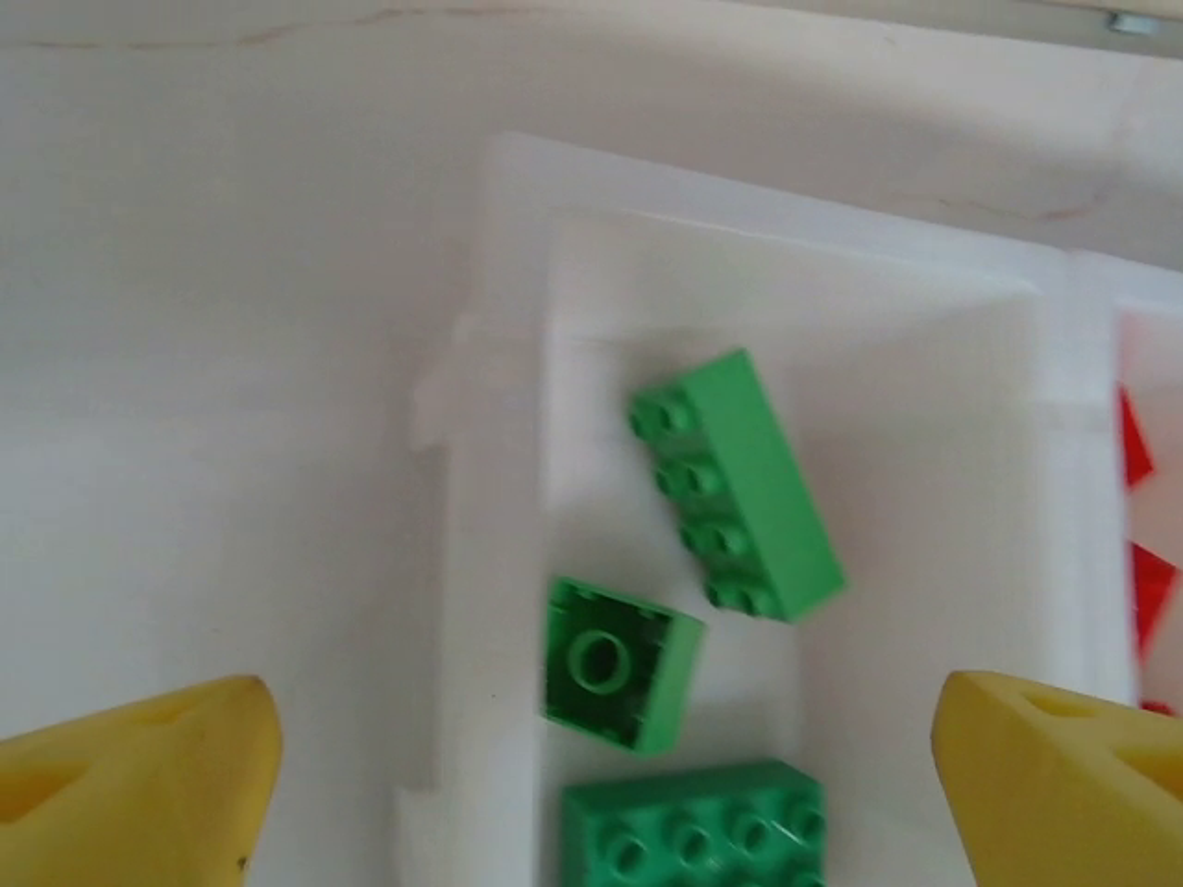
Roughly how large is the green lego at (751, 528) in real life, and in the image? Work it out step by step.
Real size ≈ 6.3 cm
Endpoints: (684, 376), (791, 619)
Apparent size = √((791 - 684)² + (619 - 376)²) = 266 px
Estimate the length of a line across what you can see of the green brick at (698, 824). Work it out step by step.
Real size ≈ 6.6 cm
Endpoints: (562, 824), (825, 824)
Apparent size = 825 - 562 = 263 px
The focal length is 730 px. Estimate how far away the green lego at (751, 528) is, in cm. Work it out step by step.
Depth = focal length · real size / apparent size = 730 · 6.3 / 266 = 17.3 cm
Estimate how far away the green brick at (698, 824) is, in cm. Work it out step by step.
Depth = focal length · real size / apparent size = 730 · 6.6 / 263 = 18.3 cm
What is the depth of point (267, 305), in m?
0.165
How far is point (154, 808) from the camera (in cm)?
7.0
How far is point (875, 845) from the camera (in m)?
0.171
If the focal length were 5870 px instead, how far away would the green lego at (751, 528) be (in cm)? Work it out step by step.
Depth = focal length · real size / apparent size = 5870 · 6.3 / 266 = 139.0 cm
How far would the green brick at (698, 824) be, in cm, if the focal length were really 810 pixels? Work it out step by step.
Depth = focal length · real size / apparent size = 810 · 6.6 / 263 = 20.3 cm
